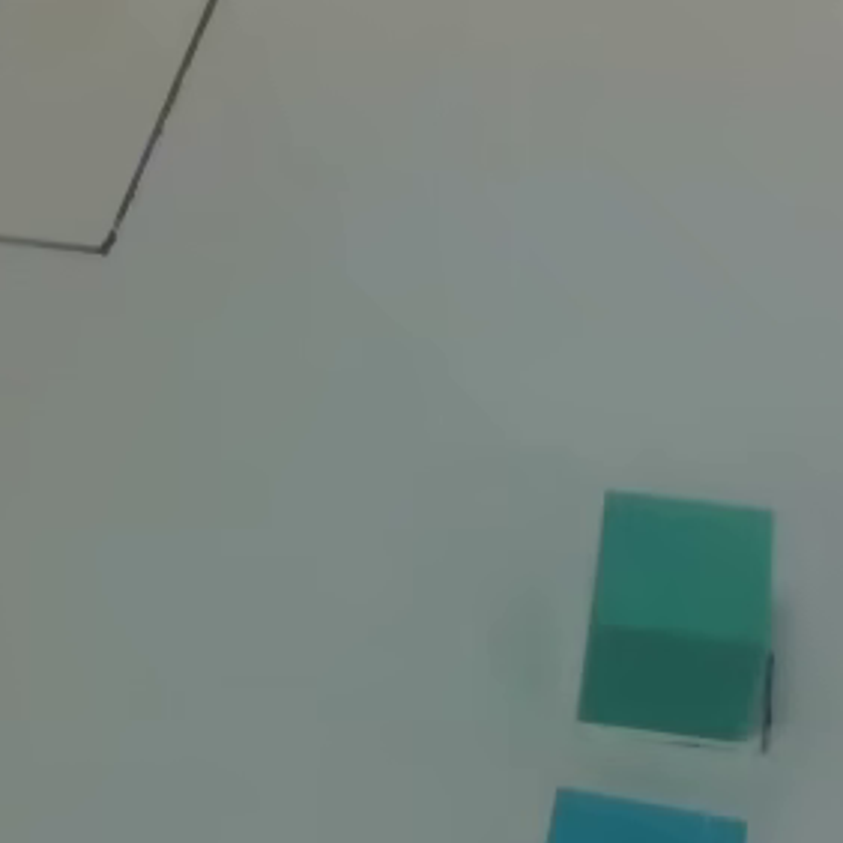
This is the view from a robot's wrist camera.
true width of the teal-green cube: 4.0 cm
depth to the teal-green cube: 41.2 cm
